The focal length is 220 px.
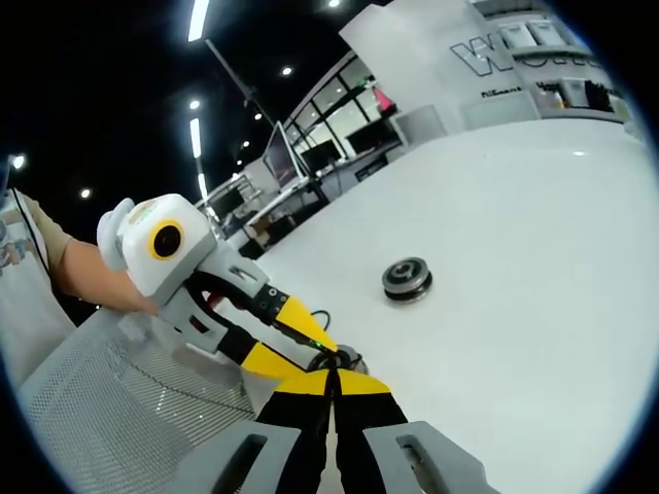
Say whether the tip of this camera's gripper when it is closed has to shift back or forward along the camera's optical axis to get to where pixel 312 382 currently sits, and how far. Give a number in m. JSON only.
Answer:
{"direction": "back", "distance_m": 0.037}

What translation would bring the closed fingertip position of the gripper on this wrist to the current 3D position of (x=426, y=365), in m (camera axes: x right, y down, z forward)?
(0.054, 0.002, -0.011)

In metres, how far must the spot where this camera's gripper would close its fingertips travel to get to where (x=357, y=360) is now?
0.012

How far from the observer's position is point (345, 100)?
3050mm

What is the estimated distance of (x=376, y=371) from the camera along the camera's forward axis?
0.131 meters

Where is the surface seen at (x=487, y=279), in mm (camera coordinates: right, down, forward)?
(120, 14, 137)

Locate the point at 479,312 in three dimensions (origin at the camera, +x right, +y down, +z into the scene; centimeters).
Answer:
(10.0, 3.4, 12.1)

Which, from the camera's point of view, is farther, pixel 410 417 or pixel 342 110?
pixel 342 110

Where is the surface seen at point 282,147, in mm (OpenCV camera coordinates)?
(-181, -418, 705)

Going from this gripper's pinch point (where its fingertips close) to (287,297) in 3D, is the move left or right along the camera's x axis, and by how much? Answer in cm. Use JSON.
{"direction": "left", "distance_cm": 3.5}

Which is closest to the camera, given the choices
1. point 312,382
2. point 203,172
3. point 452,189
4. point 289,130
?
point 312,382

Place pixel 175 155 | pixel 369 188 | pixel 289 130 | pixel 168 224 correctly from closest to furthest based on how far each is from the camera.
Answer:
pixel 168 224 → pixel 369 188 → pixel 175 155 → pixel 289 130

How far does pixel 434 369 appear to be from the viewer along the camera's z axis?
10.8 cm

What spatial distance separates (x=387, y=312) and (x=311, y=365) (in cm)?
7.6

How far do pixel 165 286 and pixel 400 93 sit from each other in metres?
2.660

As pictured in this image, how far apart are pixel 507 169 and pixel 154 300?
0.487 metres

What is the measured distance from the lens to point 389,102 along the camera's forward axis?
188.0cm

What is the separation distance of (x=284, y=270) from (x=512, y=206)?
37.6 cm

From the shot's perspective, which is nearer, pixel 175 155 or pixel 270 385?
pixel 270 385

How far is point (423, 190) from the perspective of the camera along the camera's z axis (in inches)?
14.45

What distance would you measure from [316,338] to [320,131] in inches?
182.66

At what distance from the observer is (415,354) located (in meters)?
0.125

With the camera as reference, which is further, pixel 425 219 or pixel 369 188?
pixel 369 188

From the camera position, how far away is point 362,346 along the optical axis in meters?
0.156

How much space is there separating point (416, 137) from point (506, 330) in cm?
187.4

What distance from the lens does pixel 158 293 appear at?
0.115 meters

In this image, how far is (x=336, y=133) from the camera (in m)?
3.703
